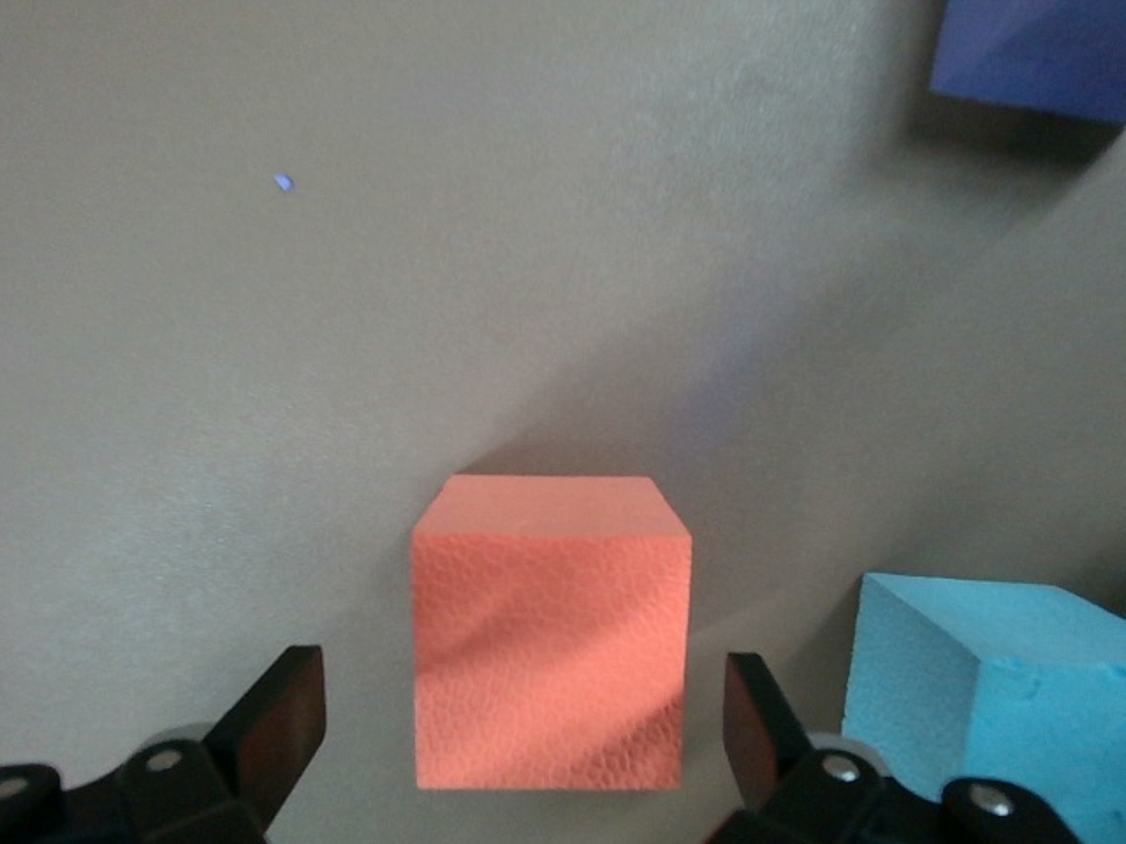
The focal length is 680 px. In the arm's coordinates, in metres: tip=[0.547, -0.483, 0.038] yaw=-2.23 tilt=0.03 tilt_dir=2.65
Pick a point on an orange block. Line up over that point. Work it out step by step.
Orange block: at (548, 632)
Spot straight below the gripper: (525, 687)
Gap right in the picture: about 0.007 m
Gap up in the picture: about 0.021 m
Picture right, in the arm's axes = (cos(yaw), sin(yaw)) = (cos(-2.23), sin(-2.23)) = (-0.612, -0.790)
Picture up, in the arm's axes = (-sin(yaw), cos(yaw)) = (0.790, -0.612)
Move = gap right * picture right + gap up * picture up = 0.007 * (-0.612, -0.790) + 0.021 * (0.790, -0.612) = (0.012, -0.018) m
Target = tip + move = (0.547, -0.483) + (0.012, -0.018) = (0.559, -0.501) m
Distance to move = sqrt(0.012^2 + (-0.018)^2) = 0.022 m
Already lined up (within 0.02 m)? 0.022 >= 0.02, so no
